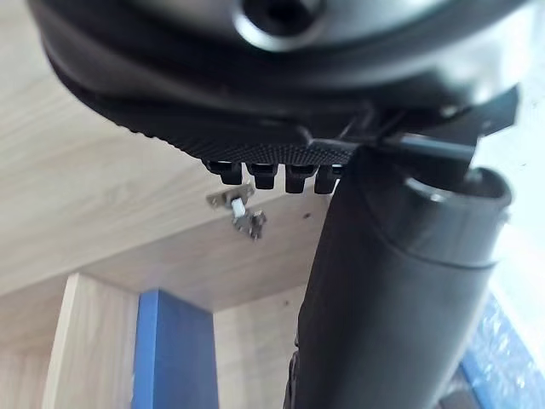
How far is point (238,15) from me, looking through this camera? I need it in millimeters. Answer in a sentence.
In camera coordinates, point (238,15) has a depth of 38 mm.

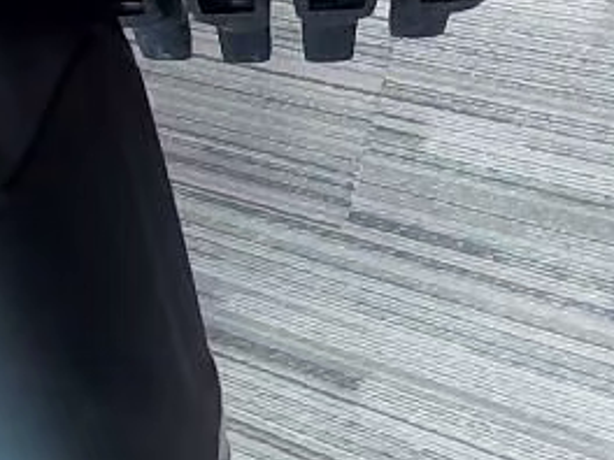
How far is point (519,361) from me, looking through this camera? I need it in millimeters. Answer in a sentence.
In camera coordinates, point (519,361) has a depth of 574 mm.

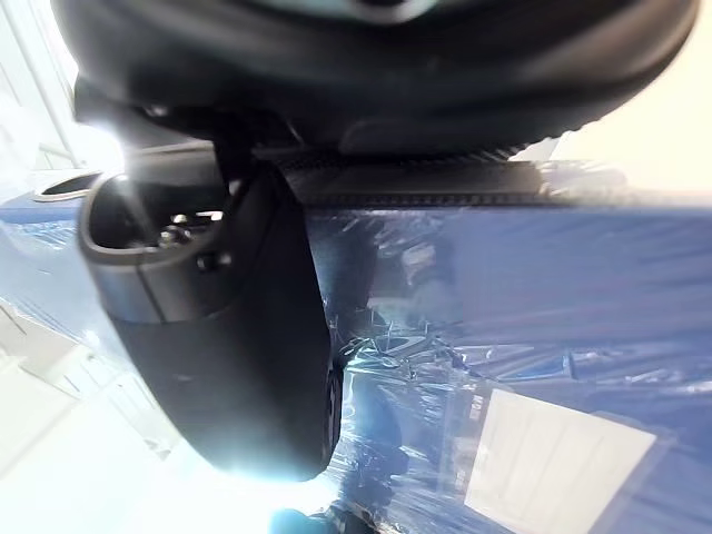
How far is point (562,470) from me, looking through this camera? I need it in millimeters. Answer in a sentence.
In camera coordinates, point (562,470) has a depth of 109 mm.

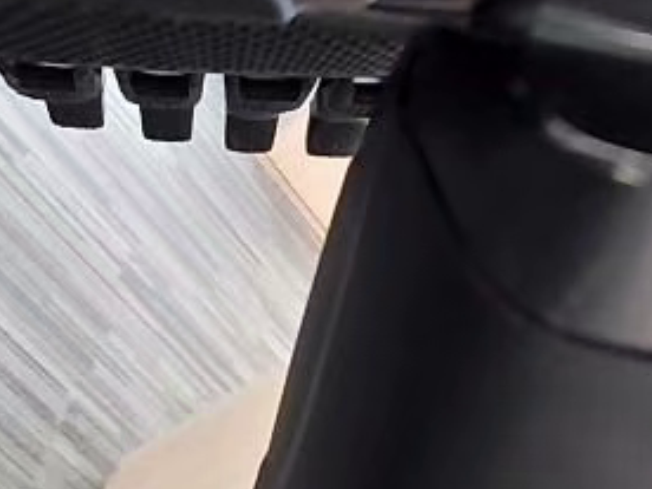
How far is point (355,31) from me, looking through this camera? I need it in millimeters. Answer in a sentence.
In camera coordinates, point (355,31) has a depth of 59 mm.

